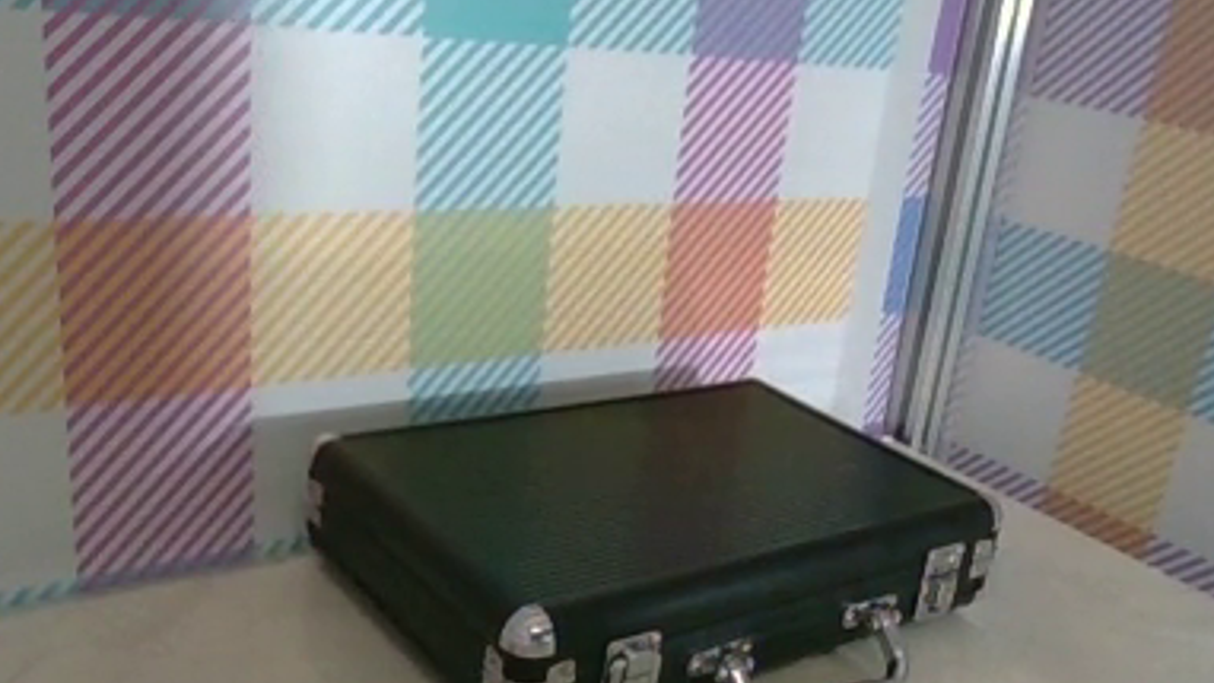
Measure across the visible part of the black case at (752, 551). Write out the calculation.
True size ~ 31.1 cm
Edges: (376, 601), (997, 519)
Size in pixels = sqrt((997 - 376)**2 + (601 - 519)**2) = 626 px
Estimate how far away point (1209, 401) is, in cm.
80.8
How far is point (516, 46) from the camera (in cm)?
65.5
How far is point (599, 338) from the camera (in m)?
0.762
